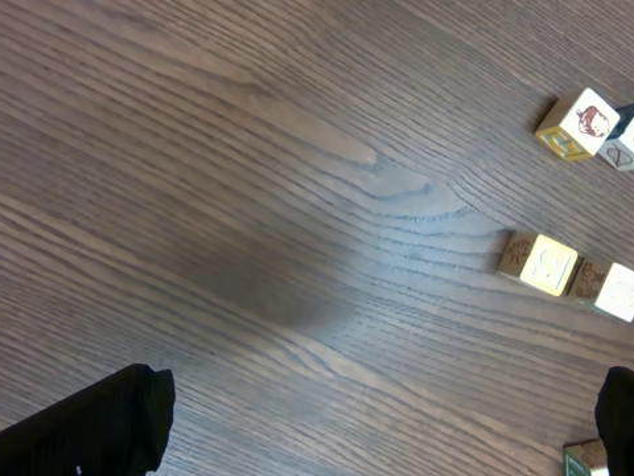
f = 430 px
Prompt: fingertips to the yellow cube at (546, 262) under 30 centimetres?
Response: yes

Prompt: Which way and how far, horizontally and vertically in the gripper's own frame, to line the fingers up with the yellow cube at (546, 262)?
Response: right by 10.9 centimetres / down by 5.6 centimetres

